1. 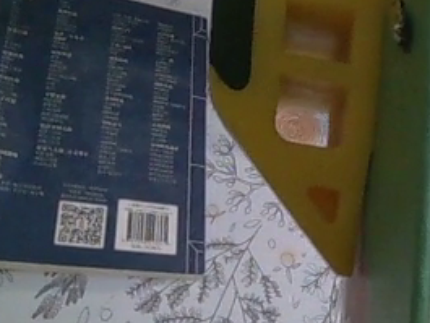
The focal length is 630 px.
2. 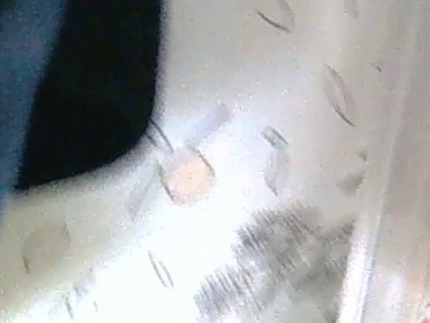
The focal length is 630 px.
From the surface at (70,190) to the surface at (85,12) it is 2.9cm.
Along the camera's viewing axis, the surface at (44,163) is 10.3cm out.
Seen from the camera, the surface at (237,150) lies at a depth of 11.9cm.
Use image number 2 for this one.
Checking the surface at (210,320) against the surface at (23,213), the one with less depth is the surface at (23,213).
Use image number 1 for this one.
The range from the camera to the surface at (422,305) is 6.1cm.
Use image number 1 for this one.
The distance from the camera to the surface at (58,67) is 39.5cm.
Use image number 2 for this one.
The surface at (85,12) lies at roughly 9.9cm from the camera.
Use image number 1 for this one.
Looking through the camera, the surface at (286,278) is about 38.3cm away.
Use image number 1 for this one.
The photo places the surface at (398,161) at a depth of 7.1cm.
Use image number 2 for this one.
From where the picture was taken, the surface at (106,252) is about 11.3cm away.
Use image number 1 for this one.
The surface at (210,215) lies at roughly 38.9cm from the camera.
